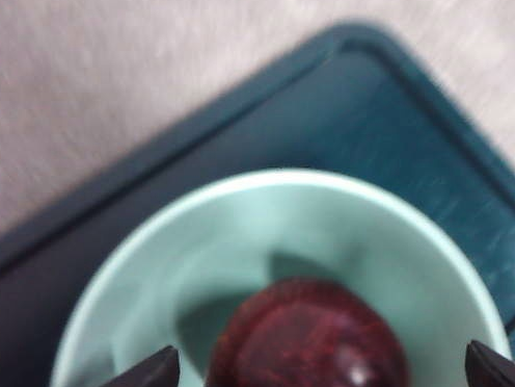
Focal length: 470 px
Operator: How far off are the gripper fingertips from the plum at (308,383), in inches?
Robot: 0.4 inches in a straight line.
